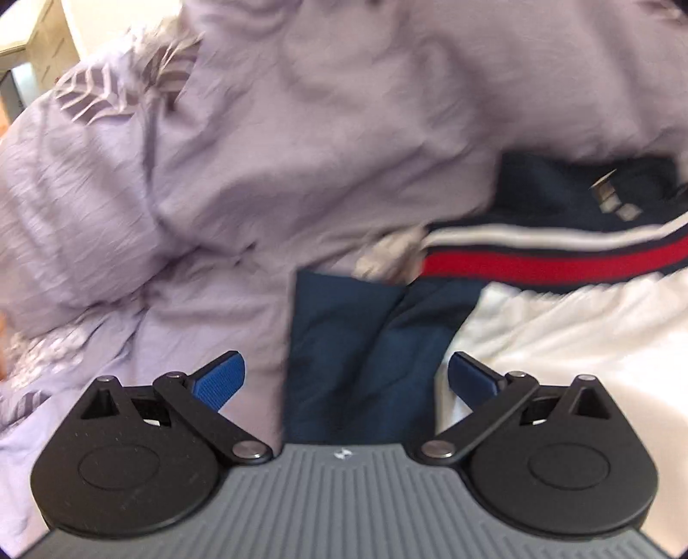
**Question:** Checking: how far is the spot at pixel <81, 246> from my camera right now?
1. 33 cm
2. 21 cm
3. 50 cm
4. 76 cm
**Answer:** 2. 21 cm

**Question:** Judge whether the spot at pixel <395, 295> lies more than 30 cm away from the camera.
1. Yes
2. No
**Answer:** 2. No

**Question:** Under 10 cm from the camera, the spot at pixel <564, 406>?
1. Yes
2. No
**Answer:** 1. Yes

**Question:** Less than 40 cm between the lens and the spot at pixel <79, 297>?
1. Yes
2. No
**Answer:** 1. Yes

